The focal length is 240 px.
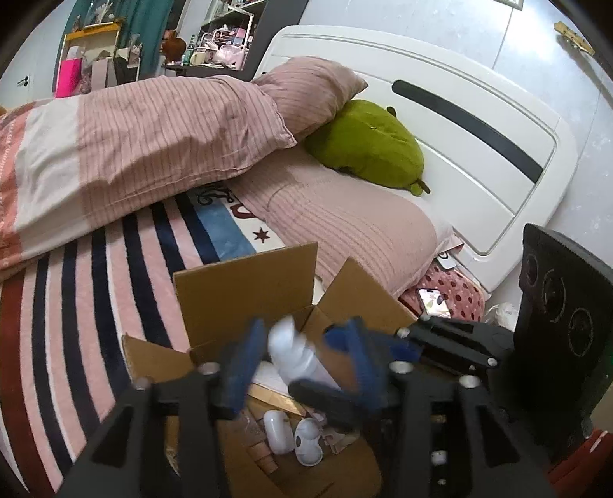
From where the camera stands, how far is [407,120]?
0.614 metres

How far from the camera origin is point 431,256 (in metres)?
0.474

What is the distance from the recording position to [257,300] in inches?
7.61

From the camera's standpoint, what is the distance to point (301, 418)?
22.3cm

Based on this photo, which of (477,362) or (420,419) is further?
(477,362)

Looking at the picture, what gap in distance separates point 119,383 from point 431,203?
781 millimetres

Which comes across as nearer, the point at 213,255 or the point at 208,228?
the point at 213,255

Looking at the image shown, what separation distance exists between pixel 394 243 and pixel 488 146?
1.420 feet

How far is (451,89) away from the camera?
485mm

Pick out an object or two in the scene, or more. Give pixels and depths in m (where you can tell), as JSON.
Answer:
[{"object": "white case", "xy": [277, 431], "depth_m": 0.182}, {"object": "white headboard", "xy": [461, 126], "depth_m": 0.499}, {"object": "phone", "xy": [432, 301], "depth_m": 0.440}, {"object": "box", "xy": [244, 285], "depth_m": 0.179}, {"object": "striped blanket", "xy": [92, 278]}, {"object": "bottle", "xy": [296, 357]}]

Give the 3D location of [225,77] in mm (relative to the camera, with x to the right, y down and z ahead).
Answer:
(-181, -392, 417)

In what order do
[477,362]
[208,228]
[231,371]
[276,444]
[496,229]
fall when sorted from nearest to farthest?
[231,371], [477,362], [276,444], [208,228], [496,229]

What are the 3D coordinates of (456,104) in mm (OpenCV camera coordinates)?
(428, -422, 491)

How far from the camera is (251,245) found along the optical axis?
438 mm

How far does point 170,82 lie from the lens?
1.186 ft

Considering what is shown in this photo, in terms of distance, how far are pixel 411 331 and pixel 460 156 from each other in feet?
2.028

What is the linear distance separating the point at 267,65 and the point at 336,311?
4.431 ft

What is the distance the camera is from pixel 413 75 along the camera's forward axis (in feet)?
1.811
